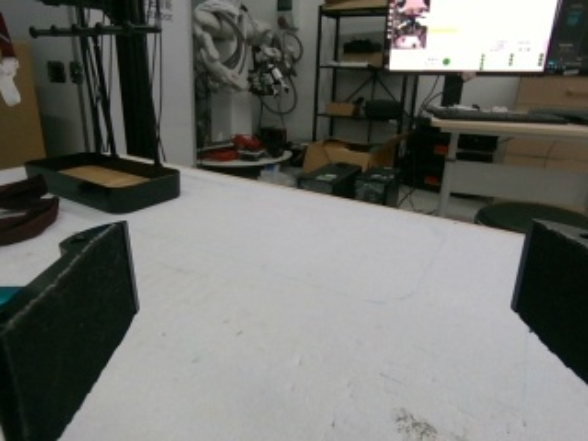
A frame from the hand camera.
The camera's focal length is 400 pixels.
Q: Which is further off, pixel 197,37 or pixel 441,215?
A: Pixel 197,37
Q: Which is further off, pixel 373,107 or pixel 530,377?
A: Pixel 373,107
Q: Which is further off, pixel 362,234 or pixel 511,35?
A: Pixel 511,35
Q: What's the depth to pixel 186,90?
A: 2.41 meters
